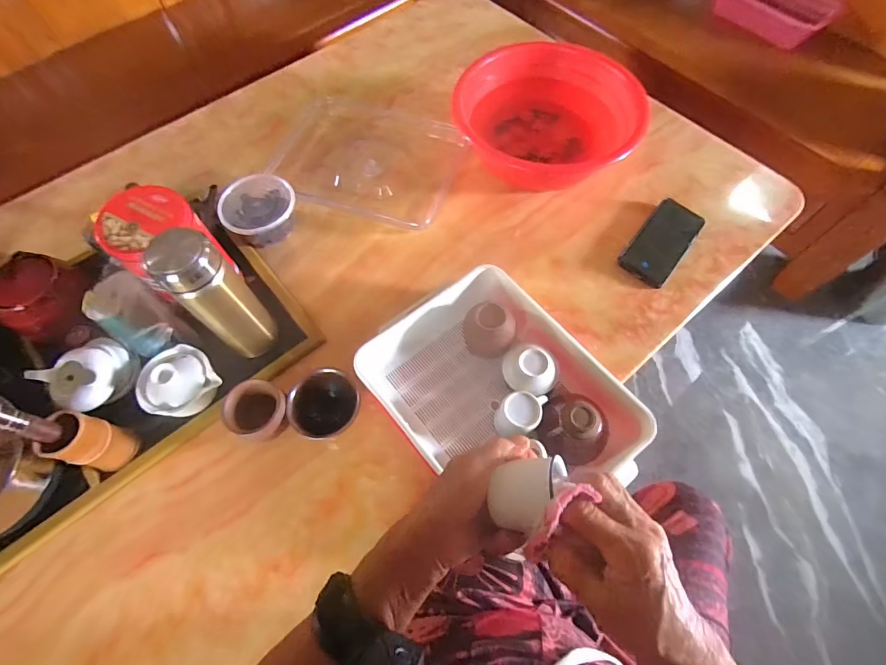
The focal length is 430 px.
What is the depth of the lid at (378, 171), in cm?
74.3
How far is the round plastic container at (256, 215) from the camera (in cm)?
65.8
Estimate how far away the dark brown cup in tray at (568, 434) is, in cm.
52.2
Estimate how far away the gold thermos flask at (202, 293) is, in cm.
51.2
